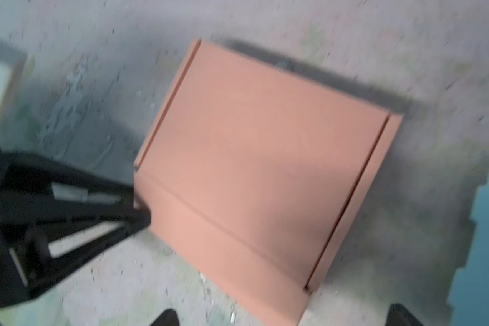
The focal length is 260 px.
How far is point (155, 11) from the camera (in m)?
0.270
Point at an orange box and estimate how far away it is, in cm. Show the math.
Pixel: (259, 160)
Opposite edges: (202, 273), (299, 77)
Apparent size = sqrt((299 - 202)^2 + (273 - 77)^2) = 219 px
Real size: about 13.4 cm
Distance = focal length * real size / apparent size = 260 * 13.4 / 219 = 15.9 cm
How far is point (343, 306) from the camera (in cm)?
17.2
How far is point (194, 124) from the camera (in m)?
0.177
